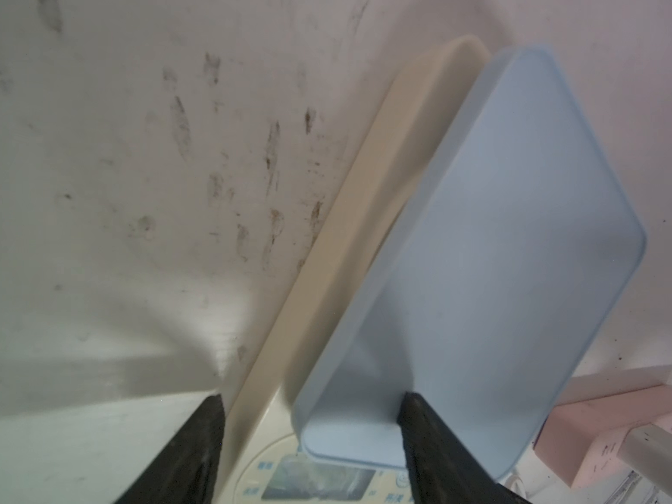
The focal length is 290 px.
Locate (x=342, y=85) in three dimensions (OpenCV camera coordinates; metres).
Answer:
(0.002, -0.048, 0.089)

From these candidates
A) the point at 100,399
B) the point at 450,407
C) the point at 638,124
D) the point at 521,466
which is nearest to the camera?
the point at 100,399

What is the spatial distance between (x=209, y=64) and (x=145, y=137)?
24 mm

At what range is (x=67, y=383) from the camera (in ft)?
0.258

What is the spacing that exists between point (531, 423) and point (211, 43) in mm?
184

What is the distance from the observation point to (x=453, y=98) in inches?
3.23

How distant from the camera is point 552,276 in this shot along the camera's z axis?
0.371ft

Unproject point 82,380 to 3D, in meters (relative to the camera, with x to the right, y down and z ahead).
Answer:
(-0.075, 0.035, 0.080)

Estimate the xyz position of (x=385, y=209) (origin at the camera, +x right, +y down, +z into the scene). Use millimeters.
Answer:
(14, -12, 84)

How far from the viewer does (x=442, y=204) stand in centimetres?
8.2

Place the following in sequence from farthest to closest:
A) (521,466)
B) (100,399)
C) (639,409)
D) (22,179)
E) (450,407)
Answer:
1. (639,409)
2. (521,466)
3. (450,407)
4. (100,399)
5. (22,179)

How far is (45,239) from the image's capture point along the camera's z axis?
0.221ft

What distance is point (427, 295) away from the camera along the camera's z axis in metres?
0.089

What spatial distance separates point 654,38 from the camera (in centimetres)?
15.3

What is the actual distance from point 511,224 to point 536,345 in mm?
56

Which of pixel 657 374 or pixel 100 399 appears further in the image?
pixel 657 374

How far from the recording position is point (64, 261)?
70 mm

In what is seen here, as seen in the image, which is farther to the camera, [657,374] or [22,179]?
[657,374]

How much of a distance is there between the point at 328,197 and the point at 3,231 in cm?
8.5

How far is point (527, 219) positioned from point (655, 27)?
141 millimetres

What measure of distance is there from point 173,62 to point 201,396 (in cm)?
9.7

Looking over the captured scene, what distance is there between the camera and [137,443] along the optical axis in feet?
0.307
